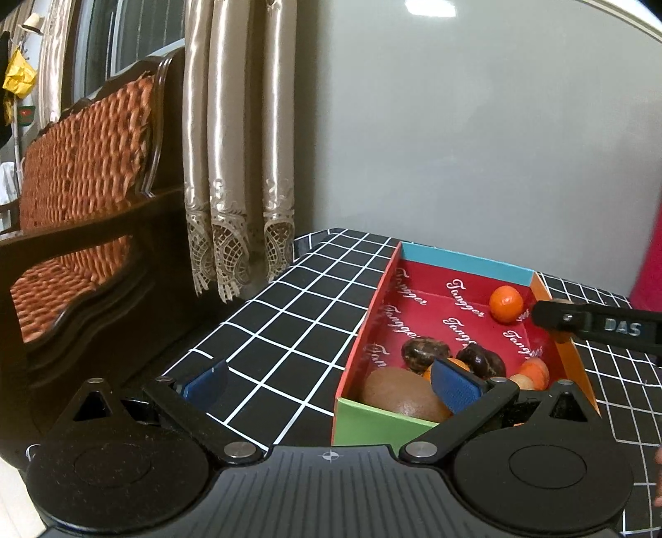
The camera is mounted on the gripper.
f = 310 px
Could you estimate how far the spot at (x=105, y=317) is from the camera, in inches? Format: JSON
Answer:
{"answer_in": 18.8}
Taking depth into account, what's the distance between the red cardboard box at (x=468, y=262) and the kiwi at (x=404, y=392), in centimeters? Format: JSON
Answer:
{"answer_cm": 21.1}
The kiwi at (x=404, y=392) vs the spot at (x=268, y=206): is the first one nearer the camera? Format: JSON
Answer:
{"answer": true}
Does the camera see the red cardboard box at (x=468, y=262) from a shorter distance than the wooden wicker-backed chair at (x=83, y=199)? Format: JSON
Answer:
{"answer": true}
